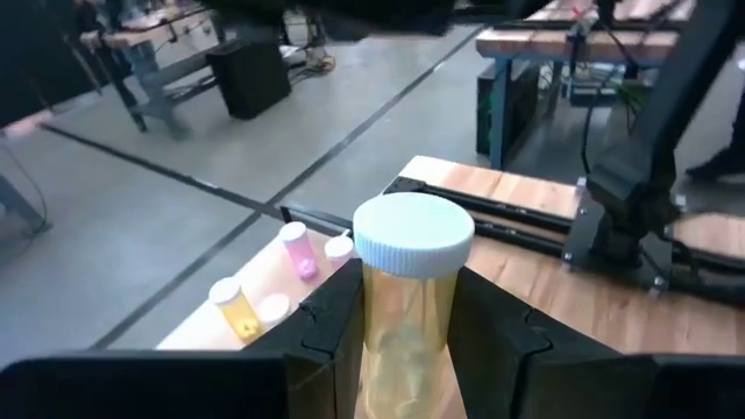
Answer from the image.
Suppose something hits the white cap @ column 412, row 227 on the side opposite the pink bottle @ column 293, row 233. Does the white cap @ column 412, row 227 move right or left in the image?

left

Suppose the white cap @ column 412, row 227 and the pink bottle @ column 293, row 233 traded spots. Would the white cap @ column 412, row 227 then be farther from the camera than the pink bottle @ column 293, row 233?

yes

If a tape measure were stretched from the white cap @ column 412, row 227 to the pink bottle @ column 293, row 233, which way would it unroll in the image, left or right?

left

